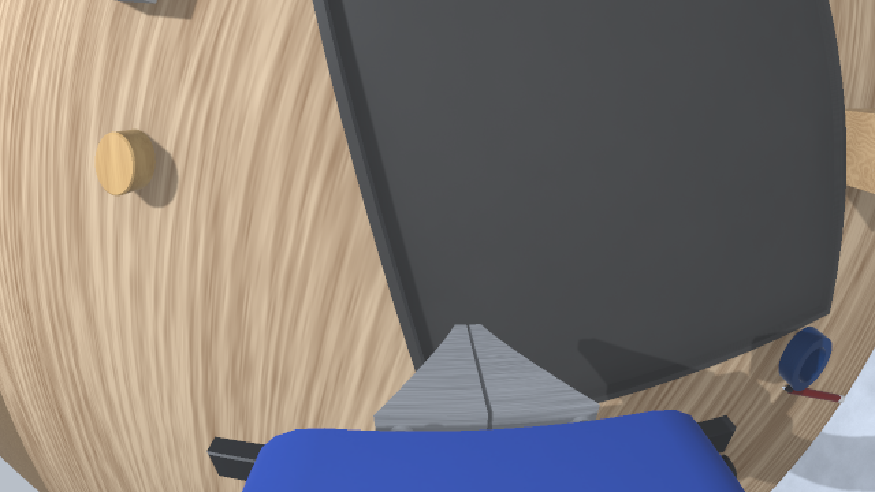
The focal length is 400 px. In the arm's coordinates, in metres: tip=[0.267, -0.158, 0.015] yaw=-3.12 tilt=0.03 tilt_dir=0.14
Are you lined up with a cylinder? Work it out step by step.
Cylinder: at (125, 161)
Spot straight below the gripper: (461, 264)
Error right in the image ≈ -0.177 m
Error up in the image ≈ 0.064 m
Image right, in the arm's axes = (cos(yaw), sin(yaw)) = (cos(-3.12), sin(-3.12)) = (-1.000, -0.022)
Image up, in the arm's axes = (-sin(yaw), cos(yaw)) = (0.022, -1.000)
Move = error right × image right + error up × image up = -0.177 × (-1.000, -0.022) + 0.064 × (0.022, -1.000) = (0.178, -0.060) m
Goal = tip + move = (0.267, -0.158) + (0.178, -0.060) = (0.445, -0.218) m
Distance to move = √(0.178² + (-0.060)²) = 0.188 m
Lined up (within 0.02 m)? 0.188 ≥ 0.02, so no
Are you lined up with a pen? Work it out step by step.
Pen: at (815, 394)
Spot straight below the gripper: (461, 264)
Error right in the image ≈ 0.323 m
Error up in the image ≈ -0.131 m
Image right, in the arm's axes = (cos(yaw), sin(yaw)) = (cos(-3.12), sin(-3.12)) = (-1.000, -0.022)
Image up, in the arm's axes = (-sin(yaw), cos(yaw)) = (0.022, -1.000)
Move = error right × image right + error up × image up = 0.323 × (-1.000, -0.022) + (-0.131) × (0.022, -1.000) = (-0.326, 0.124) m
Goal = tip + move = (0.267, -0.158) + (-0.326, 0.124) = (-0.059, -0.034) m
Distance to move = √((-0.326)² + 0.124²) = 0.349 m
Lined up (within 0.02 m)? 0.349 ≥ 0.02, so no
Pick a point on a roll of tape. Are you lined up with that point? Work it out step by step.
Roll of tape: at (800, 353)
Spot straight below the gripper: (461, 264)
Error right in the image ≈ 0.254 m
Error up in the image ≈ -0.071 m
Image right, in the arm's axes = (cos(yaw), sin(yaw)) = (cos(-3.12), sin(-3.12)) = (-1.000, -0.022)
Image up, in the arm's axes = (-sin(yaw), cos(yaw)) = (0.022, -1.000)
Move = error right × image right + error up × image up = 0.254 × (-1.000, -0.022) + (-0.071) × (0.022, -1.000) = (-0.256, 0.065) m
Goal = tip + move = (0.267, -0.158) + (-0.256, 0.065) = (0.011, -0.093) m
Distance to move = √((-0.256)² + 0.065²) = 0.264 m
Lined up (within 0.02 m)? 0.264 ≥ 0.02, so no
